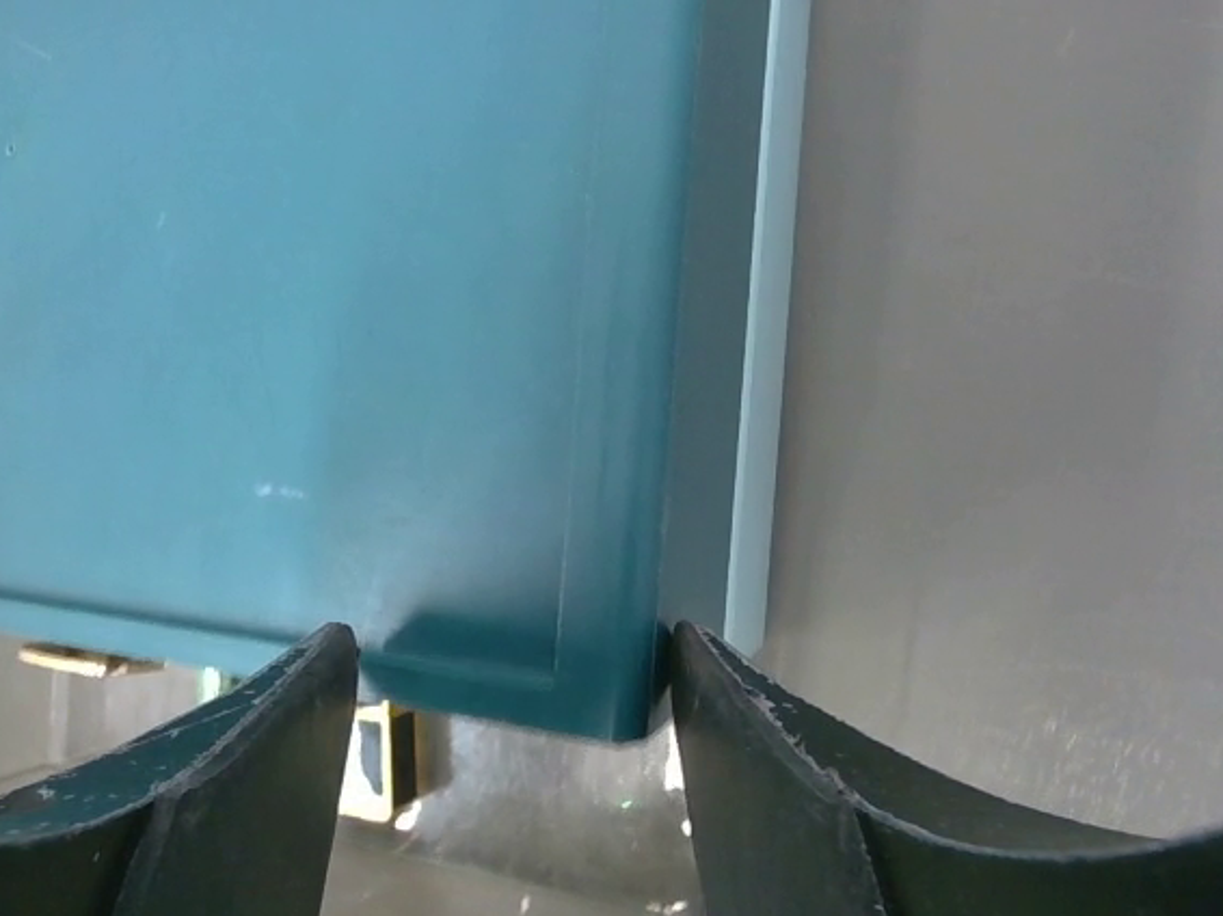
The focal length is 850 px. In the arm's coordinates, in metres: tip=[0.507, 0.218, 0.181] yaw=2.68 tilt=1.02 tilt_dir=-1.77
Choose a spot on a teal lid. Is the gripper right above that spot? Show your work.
Teal lid: pixel (275, 325)
Where the gripper would land: (512, 640)
Gap right in the picture ≈ -0.048 m
Gap up in the picture ≈ 0.060 m
Picture right, in the arm's axes = (cos(yaw), sin(yaw)) = (cos(2.68), sin(2.68)) = (-0.895, 0.445)
Picture up, in the arm's axes = (-sin(yaw), cos(yaw)) = (-0.445, -0.895)
Move = gap right × picture right + gap up × picture up = -0.048 × (-0.895, 0.445) + 0.060 × (-0.445, -0.895) = (0.016, -0.075) m
Goal = tip + move = (0.507, 0.218) + (0.016, -0.075) = (0.523, 0.143) m
Length of the move = √(0.016² + (-0.075)²) = 0.077 m
Lined up (within 0.02 m)? 0.077 ≥ 0.02, so no
